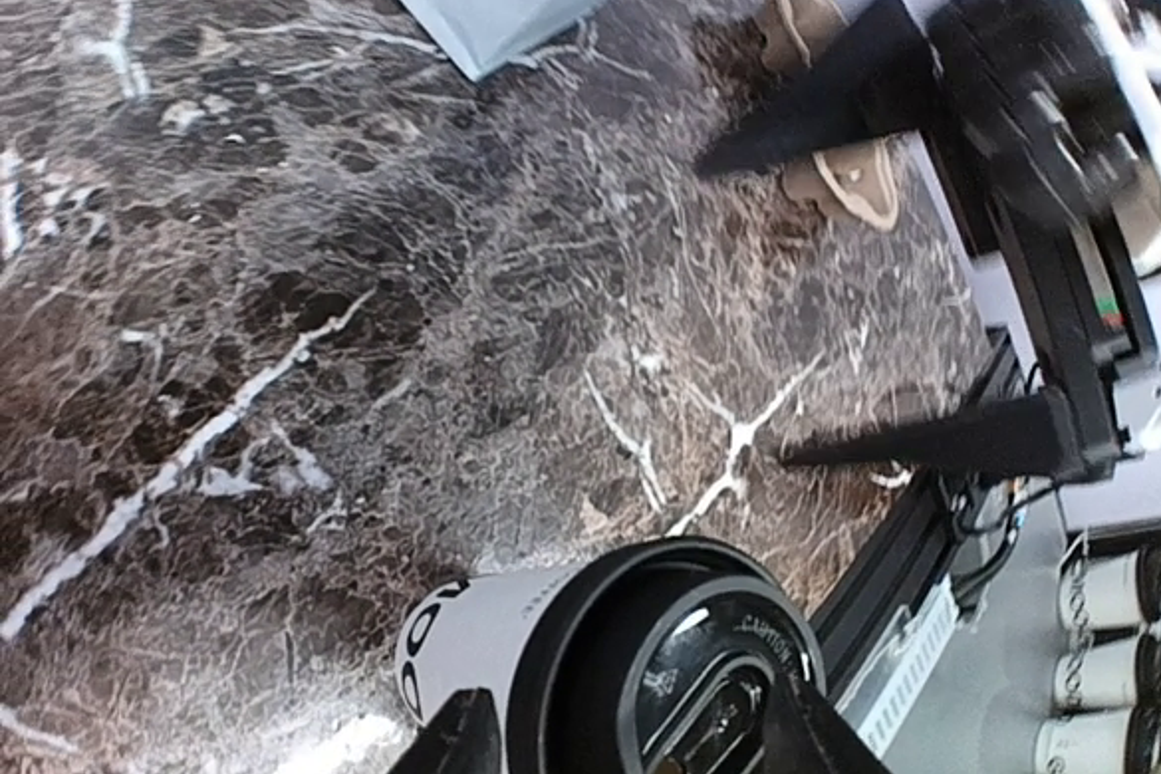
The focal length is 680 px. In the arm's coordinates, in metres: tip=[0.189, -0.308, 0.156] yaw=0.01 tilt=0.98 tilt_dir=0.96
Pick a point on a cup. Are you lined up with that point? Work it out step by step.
Cup: pixel (628, 665)
Going straight down, the gripper lands at: (341, 631)
Gap right in the image ≈ 0.017 m
Gap up in the image ≈ 0.005 m (measured in the arm's xy plane; from this camera angle, the point appears below the landing spot)
Image right, in the arm's axes = (cos(yaw), sin(yaw)) = (cos(0.01), sin(0.01)) = (1.000, 0.010)
Image up, in the arm's axes = (-sin(yaw), cos(yaw)) = (-0.010, 1.000)
Move = gap right × image right + gap up × image up = 0.017 × (1.000, 0.010) + 0.005 × (-0.010, 1.000) = (0.017, 0.005) m
Target = tip + move = (0.189, -0.308) + (0.017, 0.005) = (0.206, -0.303) m
Length of the move = √(0.017² + 0.005²) = 0.018 m
Lined up (within 0.02 m)? 0.018 < 0.02, so yes
